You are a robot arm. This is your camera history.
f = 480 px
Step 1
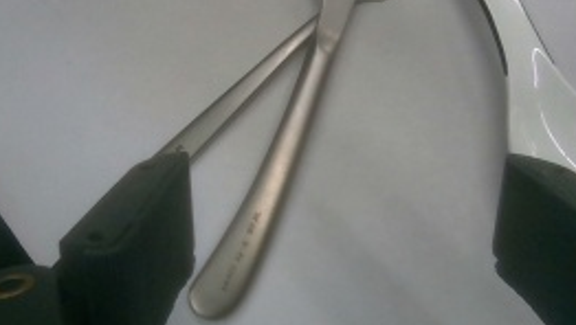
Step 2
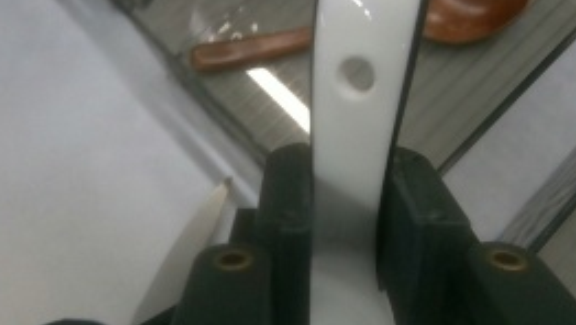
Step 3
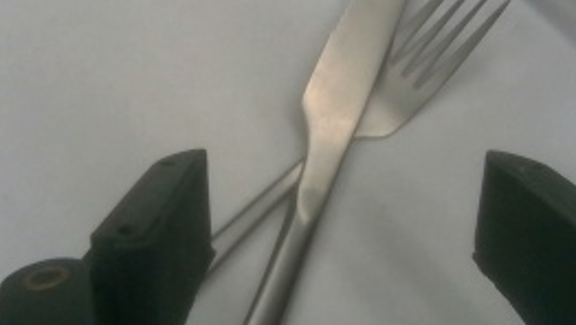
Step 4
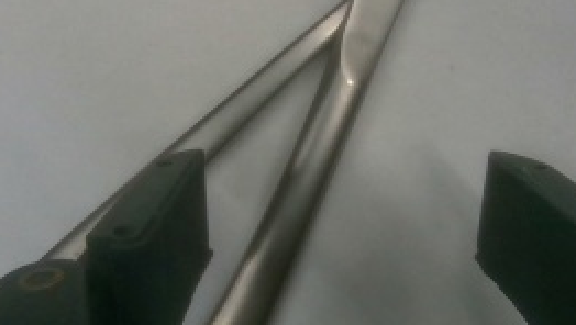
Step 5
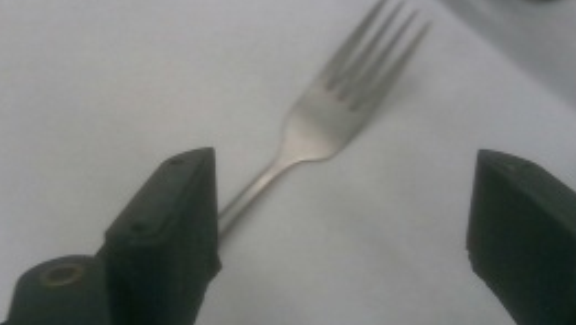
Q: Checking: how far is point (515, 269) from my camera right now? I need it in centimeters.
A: 8
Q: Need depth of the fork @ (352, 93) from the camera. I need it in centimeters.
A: 17
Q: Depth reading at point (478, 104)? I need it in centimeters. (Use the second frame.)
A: 25
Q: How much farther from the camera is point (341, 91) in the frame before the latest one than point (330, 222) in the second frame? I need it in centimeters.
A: 3
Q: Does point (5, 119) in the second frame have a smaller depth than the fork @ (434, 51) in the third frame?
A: No
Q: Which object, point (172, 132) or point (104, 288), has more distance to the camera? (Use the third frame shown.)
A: point (172, 132)
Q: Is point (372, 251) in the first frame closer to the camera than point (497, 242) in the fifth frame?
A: No
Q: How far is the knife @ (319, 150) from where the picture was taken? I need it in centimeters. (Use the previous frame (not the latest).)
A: 12
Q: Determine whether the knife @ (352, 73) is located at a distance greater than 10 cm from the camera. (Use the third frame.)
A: Yes
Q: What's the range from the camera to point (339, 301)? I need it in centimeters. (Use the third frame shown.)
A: 16
